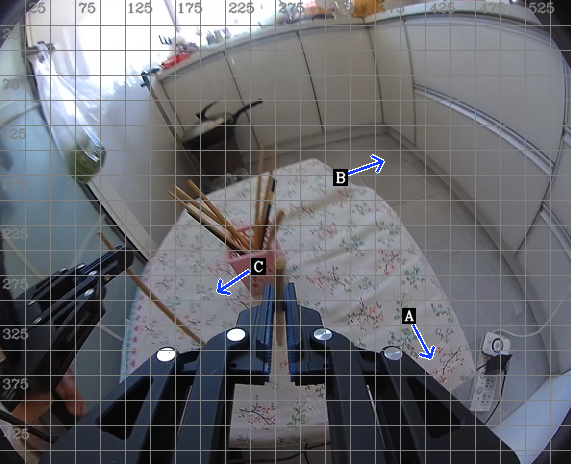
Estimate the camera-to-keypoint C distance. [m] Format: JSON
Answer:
{"result_m": 0.417}
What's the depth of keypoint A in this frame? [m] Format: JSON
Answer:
{"result_m": 0.230}
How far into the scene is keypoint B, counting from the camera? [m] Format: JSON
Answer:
{"result_m": 1.069}
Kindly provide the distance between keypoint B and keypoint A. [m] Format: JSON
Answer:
{"result_m": 1.045}
